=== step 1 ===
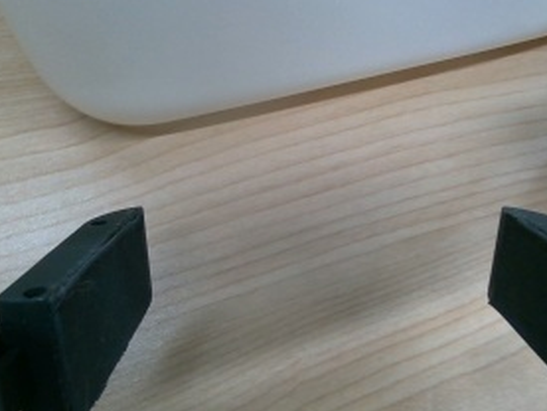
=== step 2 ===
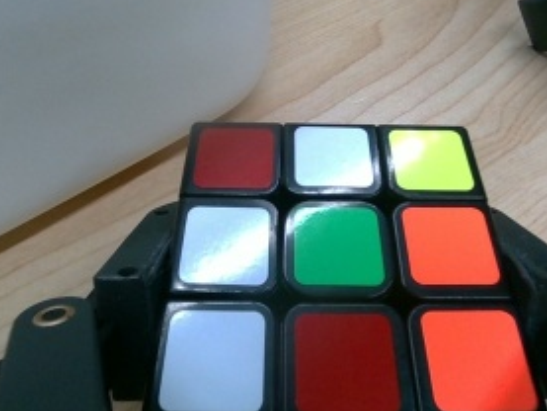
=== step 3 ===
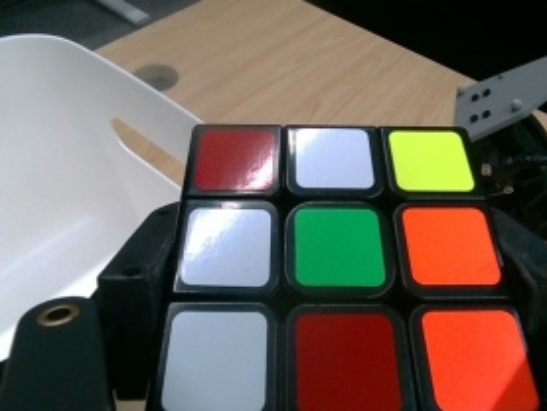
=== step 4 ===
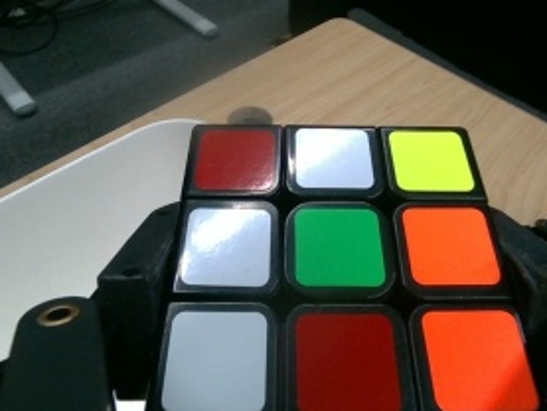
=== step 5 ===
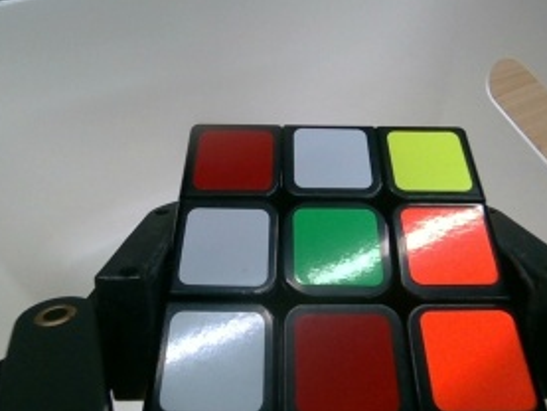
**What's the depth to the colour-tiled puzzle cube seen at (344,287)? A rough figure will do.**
0.07 m

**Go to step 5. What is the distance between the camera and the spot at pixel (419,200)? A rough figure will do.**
0.08 m

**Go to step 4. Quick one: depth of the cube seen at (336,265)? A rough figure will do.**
0.08 m

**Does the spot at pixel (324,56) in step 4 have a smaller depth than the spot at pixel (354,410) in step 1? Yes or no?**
no

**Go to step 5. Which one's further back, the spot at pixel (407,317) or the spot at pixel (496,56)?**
the spot at pixel (496,56)

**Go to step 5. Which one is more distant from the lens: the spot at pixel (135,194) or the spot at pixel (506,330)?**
the spot at pixel (135,194)

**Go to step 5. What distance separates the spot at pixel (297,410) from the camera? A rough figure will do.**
0.06 m

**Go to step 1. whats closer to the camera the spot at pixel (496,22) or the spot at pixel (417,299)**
the spot at pixel (417,299)

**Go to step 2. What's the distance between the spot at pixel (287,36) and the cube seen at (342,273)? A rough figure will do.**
0.14 m

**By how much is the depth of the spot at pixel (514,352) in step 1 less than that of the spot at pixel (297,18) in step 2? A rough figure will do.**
0.08 m

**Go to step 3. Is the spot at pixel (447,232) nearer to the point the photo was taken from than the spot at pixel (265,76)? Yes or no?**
yes

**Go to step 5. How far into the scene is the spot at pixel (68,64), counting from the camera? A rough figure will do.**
0.16 m

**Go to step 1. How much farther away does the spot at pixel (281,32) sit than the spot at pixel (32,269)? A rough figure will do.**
0.05 m

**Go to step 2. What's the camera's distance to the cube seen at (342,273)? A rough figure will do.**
0.07 m

